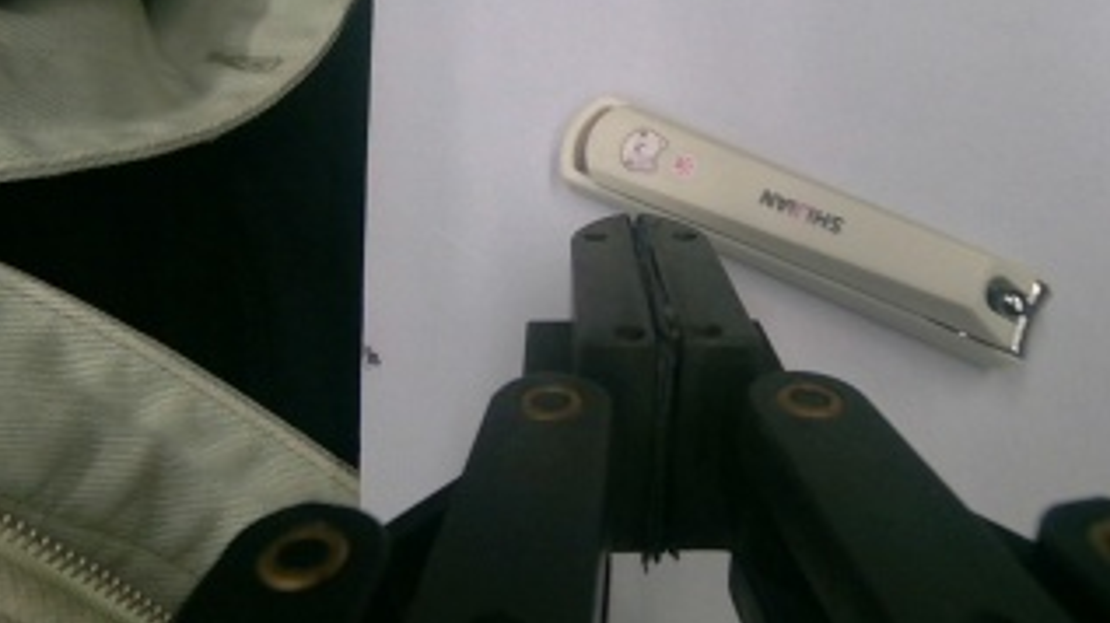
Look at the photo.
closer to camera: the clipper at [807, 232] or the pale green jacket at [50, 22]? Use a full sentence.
Depth-wise, of the clipper at [807, 232] and the pale green jacket at [50, 22], the nearer is the clipper.
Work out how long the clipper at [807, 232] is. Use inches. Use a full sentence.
The span of the clipper at [807, 232] along its longest direction is 2.8 inches.
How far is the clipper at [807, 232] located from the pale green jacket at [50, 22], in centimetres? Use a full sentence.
As the crow flies, the clipper at [807, 232] to the pale green jacket at [50, 22] is 18.1 centimetres.
